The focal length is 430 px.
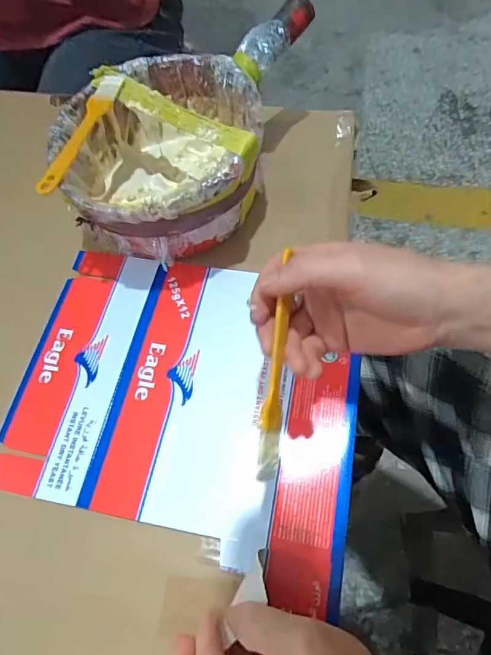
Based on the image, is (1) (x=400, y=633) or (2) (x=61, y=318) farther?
(1) (x=400, y=633)

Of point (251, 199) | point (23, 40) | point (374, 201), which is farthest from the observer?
point (374, 201)

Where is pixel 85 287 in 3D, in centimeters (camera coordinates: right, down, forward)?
(-15.9, -4.0, 43.0)

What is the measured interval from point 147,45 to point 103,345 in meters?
0.58

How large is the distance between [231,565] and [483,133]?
174.9 centimetres

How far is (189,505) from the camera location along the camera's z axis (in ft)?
1.08

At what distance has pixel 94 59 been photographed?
2.266ft

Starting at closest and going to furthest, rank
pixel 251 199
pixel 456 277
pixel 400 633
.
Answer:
pixel 456 277
pixel 251 199
pixel 400 633

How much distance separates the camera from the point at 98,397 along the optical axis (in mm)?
373

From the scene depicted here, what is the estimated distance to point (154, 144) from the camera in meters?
0.48

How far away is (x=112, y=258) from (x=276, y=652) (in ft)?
1.16

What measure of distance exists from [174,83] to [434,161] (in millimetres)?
1315

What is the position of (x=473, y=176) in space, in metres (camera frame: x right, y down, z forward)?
(0.763, -0.506, 1.448)

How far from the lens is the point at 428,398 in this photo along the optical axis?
408 millimetres

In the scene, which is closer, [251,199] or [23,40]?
[251,199]

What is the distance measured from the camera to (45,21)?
0.65 metres

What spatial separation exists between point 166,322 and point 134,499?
156 mm

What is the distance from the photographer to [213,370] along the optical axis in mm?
378

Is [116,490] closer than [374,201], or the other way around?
[116,490]

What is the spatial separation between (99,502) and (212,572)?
10.1 centimetres

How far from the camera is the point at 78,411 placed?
369 millimetres

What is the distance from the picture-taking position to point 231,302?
1.347ft

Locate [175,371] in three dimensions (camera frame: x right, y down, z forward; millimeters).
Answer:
(-62, 38, 379)
